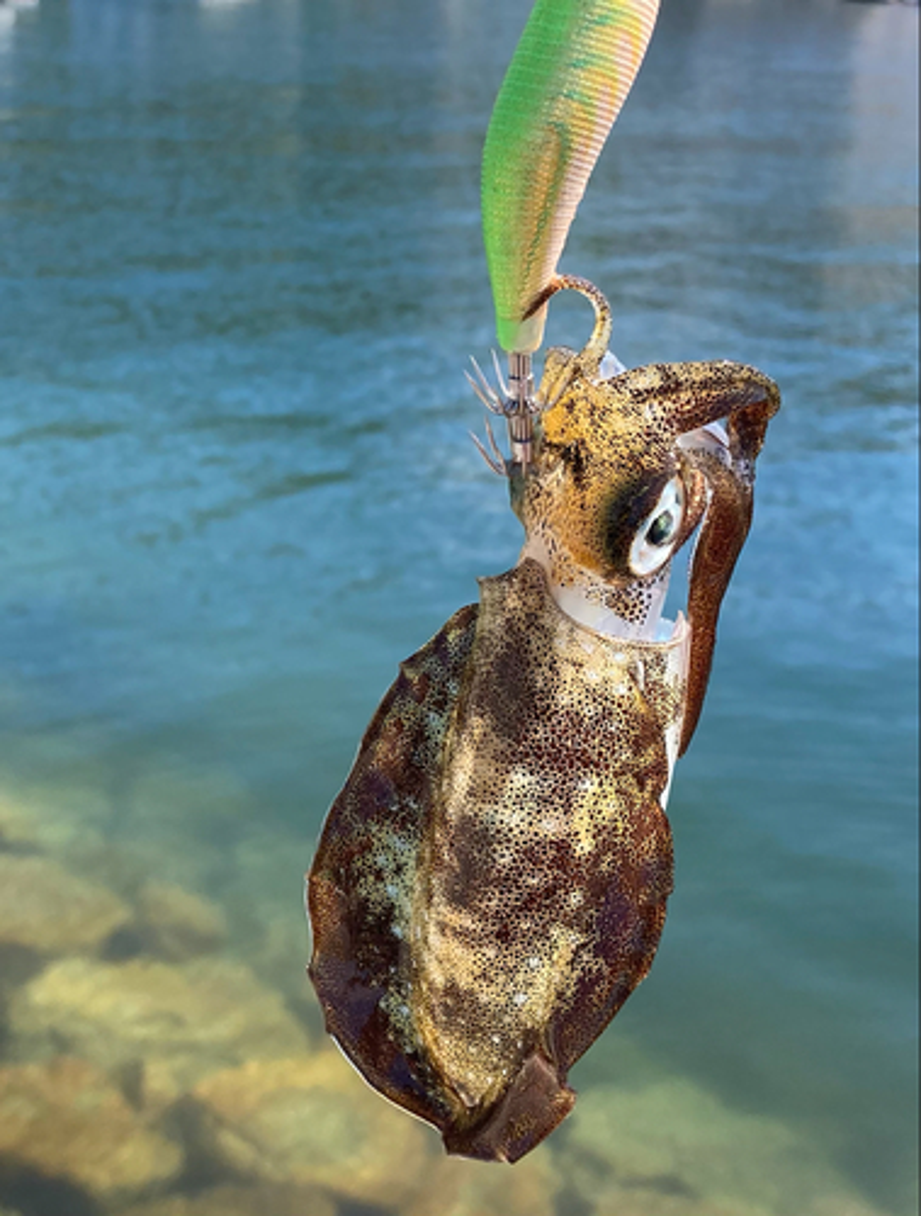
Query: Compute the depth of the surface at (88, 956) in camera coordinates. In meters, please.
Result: 3.31 meters
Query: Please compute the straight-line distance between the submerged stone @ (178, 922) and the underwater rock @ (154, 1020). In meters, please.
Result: 0.28 meters
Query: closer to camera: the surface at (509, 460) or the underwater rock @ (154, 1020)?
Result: the surface at (509, 460)
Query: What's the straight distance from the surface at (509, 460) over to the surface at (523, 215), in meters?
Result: 0.26 meters
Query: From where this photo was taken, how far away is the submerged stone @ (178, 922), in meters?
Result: 3.55 meters
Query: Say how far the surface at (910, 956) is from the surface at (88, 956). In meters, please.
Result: 1.79 meters
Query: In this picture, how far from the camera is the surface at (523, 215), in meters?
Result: 2.32 meters
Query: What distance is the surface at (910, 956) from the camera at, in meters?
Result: 4.43 meters
